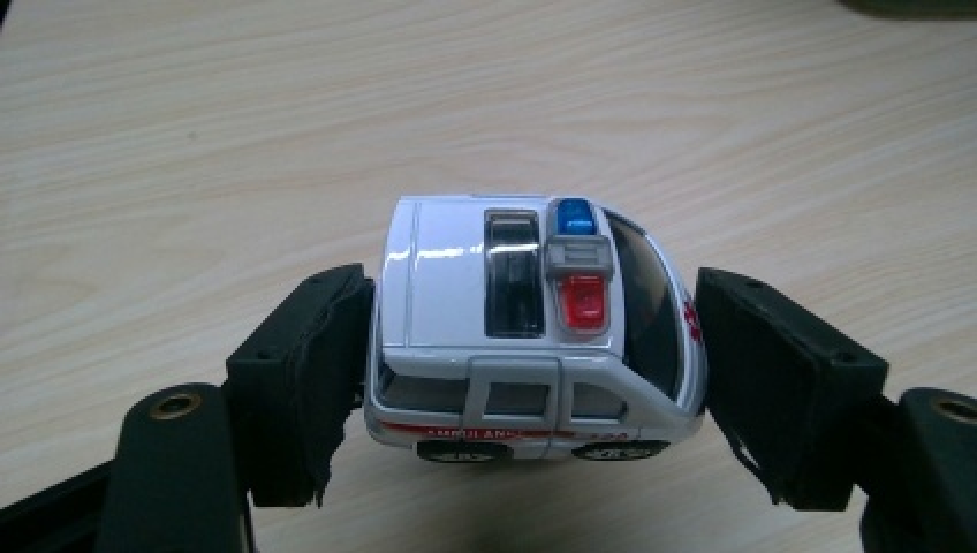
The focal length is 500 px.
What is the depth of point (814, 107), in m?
0.208
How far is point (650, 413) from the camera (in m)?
0.077
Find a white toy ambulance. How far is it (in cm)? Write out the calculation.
Pixel: (535, 330)
Edge pixels: (374, 329), (699, 329)
Apparent size = 699 - 374 = 325 px
Physical size ≈ 5.3 cm
Depth = focal length × physical size / apparent size = 500 × 5.3 / 325 = 8.2 cm
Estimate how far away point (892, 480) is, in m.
0.061
